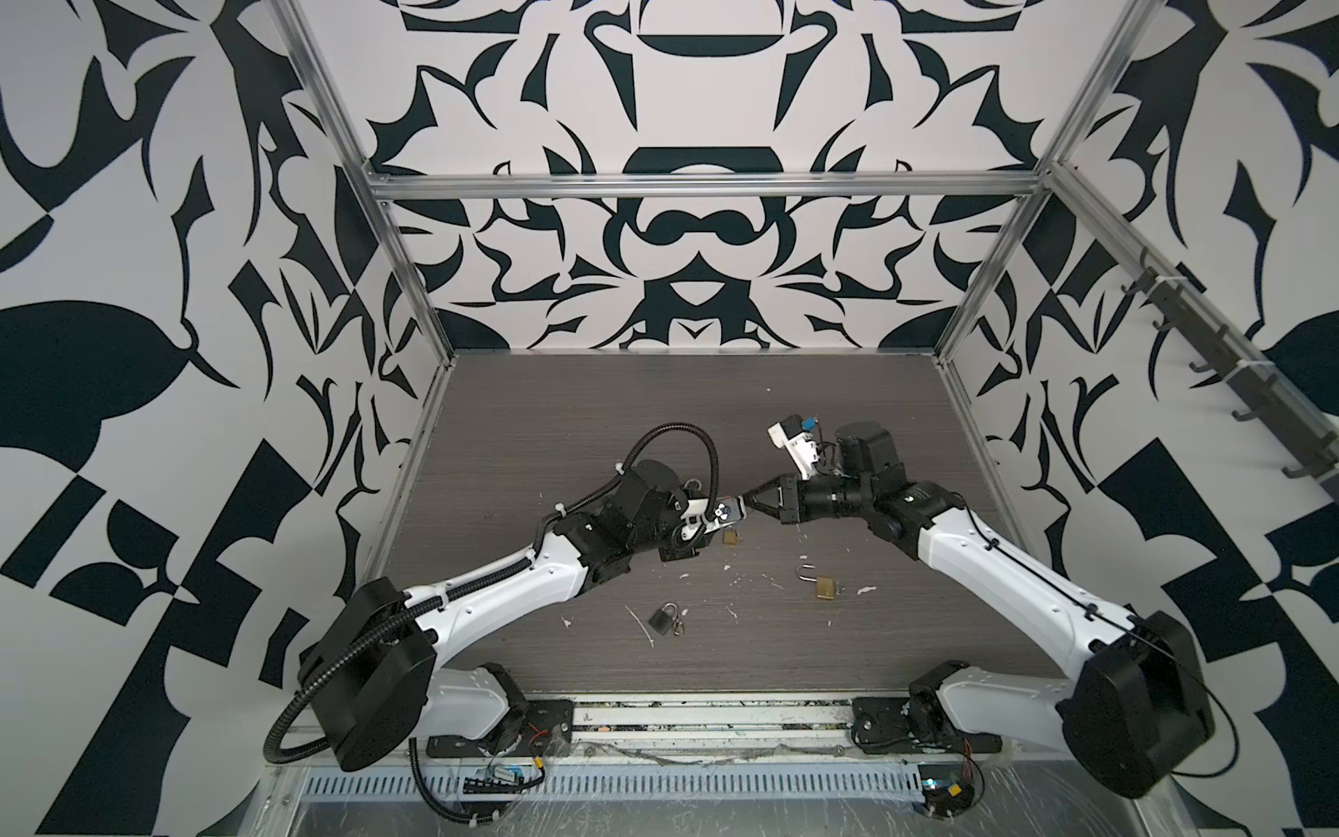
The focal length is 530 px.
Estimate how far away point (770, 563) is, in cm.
92.1
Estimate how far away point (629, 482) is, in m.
0.619
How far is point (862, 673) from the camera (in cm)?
81.7
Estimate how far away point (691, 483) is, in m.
1.018
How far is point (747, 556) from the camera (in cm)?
92.9
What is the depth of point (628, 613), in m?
0.866
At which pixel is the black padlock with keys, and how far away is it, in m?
(667, 620), 0.850 m
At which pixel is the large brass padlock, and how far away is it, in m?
(825, 586), 0.882 m
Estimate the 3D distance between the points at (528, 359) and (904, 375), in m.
0.899
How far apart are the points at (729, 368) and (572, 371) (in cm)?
37.4
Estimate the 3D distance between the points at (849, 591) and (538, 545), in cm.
56.8
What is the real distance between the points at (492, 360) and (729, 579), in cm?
75.7
